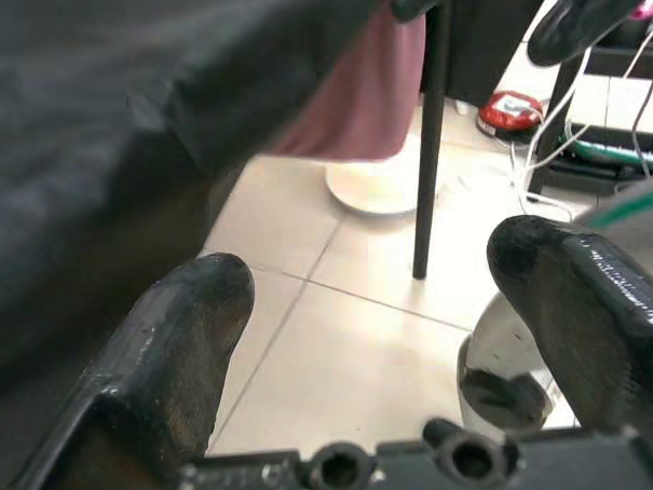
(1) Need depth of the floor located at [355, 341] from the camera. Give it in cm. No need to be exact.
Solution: 84 cm from the camera.
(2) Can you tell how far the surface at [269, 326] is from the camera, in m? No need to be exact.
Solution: Maybe 0.87 m.
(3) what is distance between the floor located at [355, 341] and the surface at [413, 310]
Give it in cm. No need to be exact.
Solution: My estimate is 13 cm.
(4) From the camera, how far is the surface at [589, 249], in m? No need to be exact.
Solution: I'd estimate 0.07 m.
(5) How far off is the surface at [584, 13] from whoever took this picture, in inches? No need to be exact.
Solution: Approximately 7 in.
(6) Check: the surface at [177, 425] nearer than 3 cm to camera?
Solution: no
